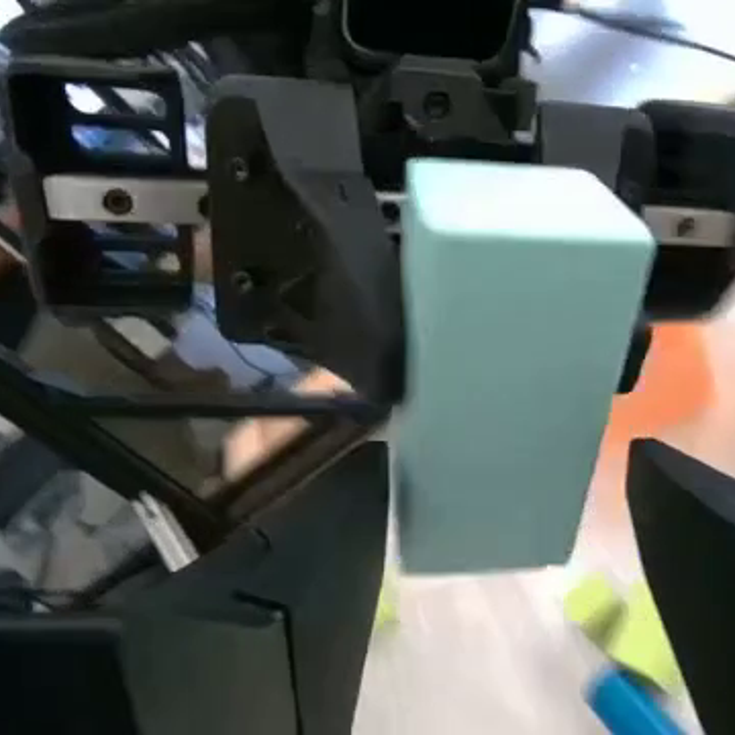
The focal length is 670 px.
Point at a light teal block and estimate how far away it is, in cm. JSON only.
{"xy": [527, 246], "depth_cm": 8.7}
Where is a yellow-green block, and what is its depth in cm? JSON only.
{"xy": [640, 650], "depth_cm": 37.7}
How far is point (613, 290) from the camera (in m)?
0.092
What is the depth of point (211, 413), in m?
0.637
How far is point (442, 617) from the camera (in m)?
0.502
